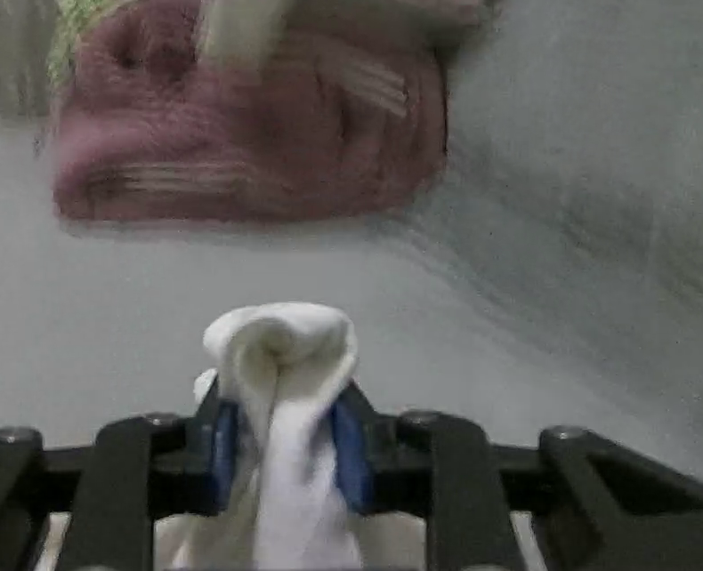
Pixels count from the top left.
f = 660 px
What's the range from the camera to point (546, 470)?
88 millimeters

Give me the depth of point (558, 194).
707 millimeters

Depth to point (530, 137), please.
752 millimeters

Depth reading at point (215, 313)?
585 millimeters

need distance point (615, 406) to point (43, 173)
866 millimeters

Roughly how far is point (530, 137) from point (36, 482) in the actual scene?
749 millimeters

What's the as-the-crow-flies distance from point (558, 194) to point (215, 313)?
395 millimeters

Given point (36, 482) and point (615, 406), return the one farther from the camera.
point (615, 406)

